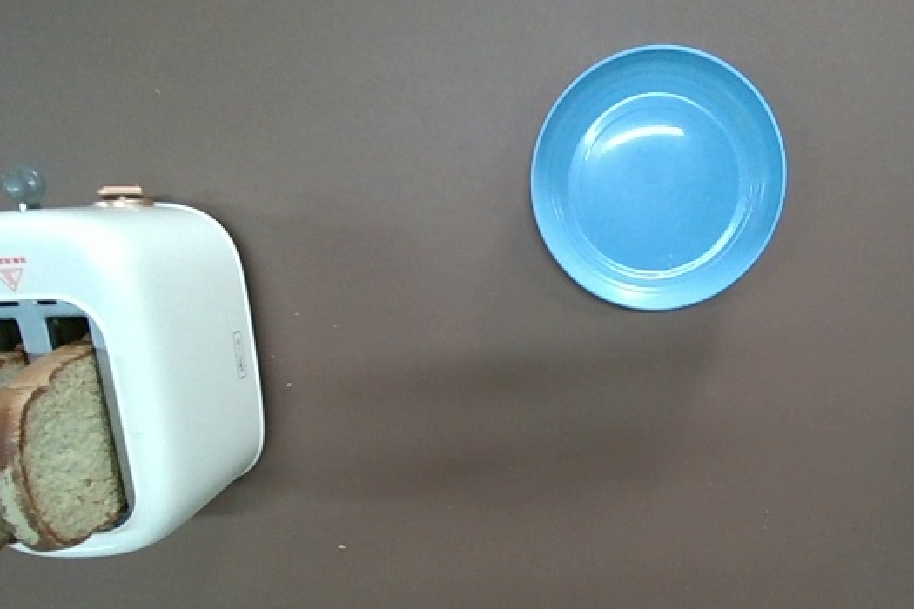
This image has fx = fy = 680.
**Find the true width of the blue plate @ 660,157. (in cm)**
The blue plate @ 660,157: about 19.7 cm.

